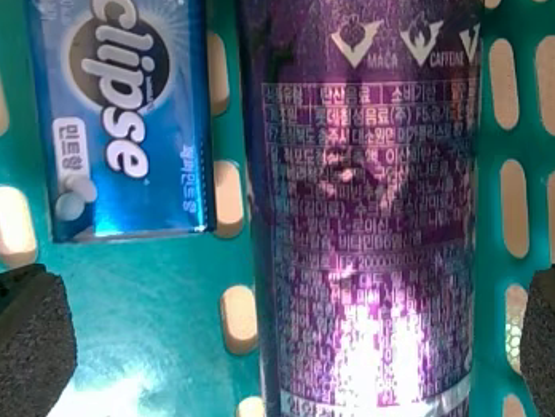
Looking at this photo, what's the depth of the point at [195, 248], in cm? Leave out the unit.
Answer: 18.3
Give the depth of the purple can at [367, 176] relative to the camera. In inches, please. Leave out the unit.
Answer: 5.1
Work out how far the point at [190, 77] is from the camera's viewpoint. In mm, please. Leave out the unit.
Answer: 151
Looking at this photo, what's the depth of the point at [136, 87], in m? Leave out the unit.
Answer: 0.149
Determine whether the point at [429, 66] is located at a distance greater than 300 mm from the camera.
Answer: No.
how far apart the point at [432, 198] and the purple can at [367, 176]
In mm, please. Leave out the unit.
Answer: 16
